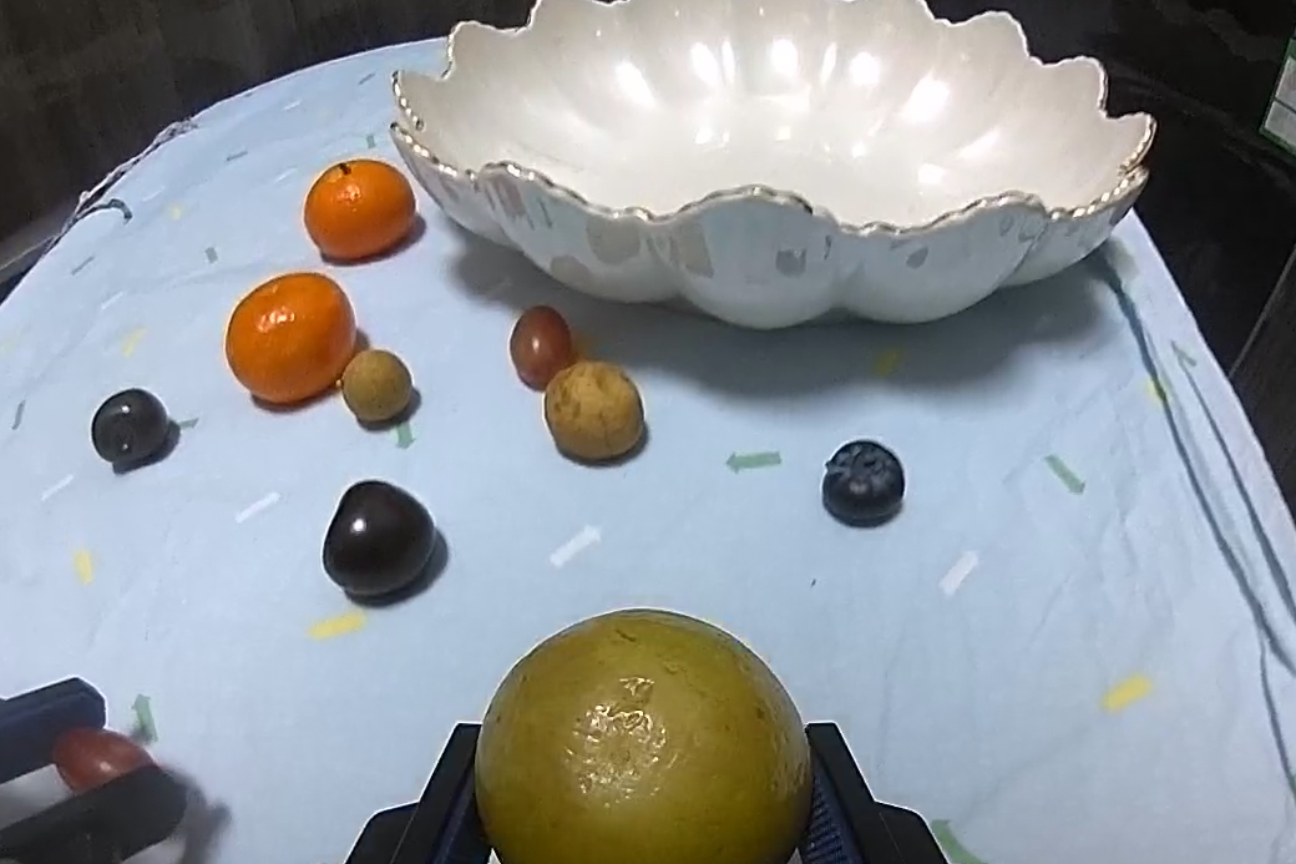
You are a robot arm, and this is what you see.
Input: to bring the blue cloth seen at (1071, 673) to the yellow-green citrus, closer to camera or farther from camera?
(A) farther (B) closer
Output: (B)
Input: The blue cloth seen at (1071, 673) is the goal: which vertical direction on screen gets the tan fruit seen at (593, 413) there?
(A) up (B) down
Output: (B)
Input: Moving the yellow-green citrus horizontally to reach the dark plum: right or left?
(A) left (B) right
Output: (A)
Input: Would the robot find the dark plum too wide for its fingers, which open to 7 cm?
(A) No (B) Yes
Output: (A)
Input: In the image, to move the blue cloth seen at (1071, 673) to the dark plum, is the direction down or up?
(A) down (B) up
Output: (B)
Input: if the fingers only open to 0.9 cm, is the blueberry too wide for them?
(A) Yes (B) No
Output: (A)
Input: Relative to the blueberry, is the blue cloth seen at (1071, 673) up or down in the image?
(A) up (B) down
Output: (B)
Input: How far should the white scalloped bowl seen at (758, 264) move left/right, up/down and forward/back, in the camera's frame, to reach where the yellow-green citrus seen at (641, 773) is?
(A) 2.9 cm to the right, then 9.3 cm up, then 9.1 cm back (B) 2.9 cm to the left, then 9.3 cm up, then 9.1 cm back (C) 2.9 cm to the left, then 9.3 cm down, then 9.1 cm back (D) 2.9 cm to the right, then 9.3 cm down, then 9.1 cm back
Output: (C)
